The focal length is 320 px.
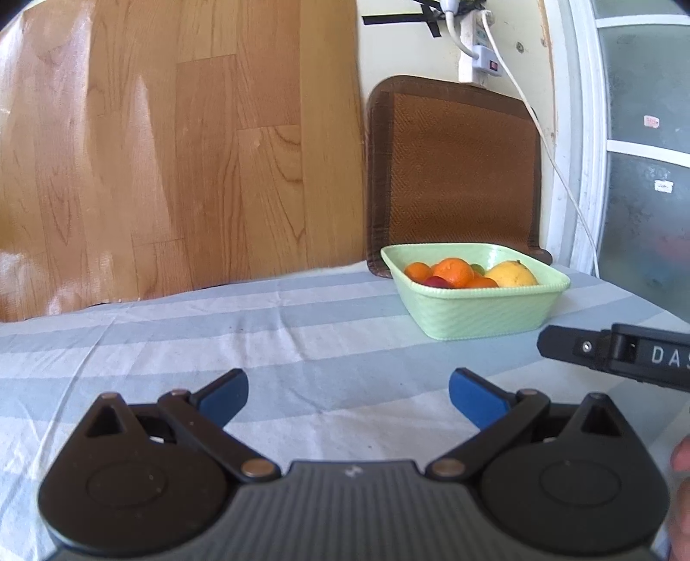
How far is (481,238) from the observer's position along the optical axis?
540 millimetres

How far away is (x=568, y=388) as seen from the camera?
196 mm

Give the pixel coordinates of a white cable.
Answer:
[556,168]

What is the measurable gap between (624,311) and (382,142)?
0.411m

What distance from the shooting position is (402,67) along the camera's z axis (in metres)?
0.403

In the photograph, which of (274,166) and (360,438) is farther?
(274,166)

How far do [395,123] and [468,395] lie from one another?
0.412 metres

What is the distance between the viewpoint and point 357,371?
0.774 feet

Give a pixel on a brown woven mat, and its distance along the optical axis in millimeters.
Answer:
[457,168], 474 millimeters

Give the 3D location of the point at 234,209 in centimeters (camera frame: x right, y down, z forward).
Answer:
(-16.7, -12.2, 42.2)

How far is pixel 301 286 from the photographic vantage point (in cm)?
43.0

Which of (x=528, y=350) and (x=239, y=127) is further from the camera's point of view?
(x=239, y=127)

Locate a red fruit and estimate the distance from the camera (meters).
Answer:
(435, 282), 0.260 meters

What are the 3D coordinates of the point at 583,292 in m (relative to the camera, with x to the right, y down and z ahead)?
(0.327, -0.006, 0.370)

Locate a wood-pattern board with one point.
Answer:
(173, 150)

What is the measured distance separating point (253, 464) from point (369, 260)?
0.451 m

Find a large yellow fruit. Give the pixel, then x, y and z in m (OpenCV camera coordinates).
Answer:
(513, 274), at (0.148, -0.020, 0.270)

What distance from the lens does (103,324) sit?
0.310 meters

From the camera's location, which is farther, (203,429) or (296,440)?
(296,440)

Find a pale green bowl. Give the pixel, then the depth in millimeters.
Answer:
(478,313), 254 millimeters

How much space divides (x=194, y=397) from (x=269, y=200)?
0.385 meters

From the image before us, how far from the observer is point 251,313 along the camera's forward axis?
0.340 meters

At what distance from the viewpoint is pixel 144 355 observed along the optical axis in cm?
24.9
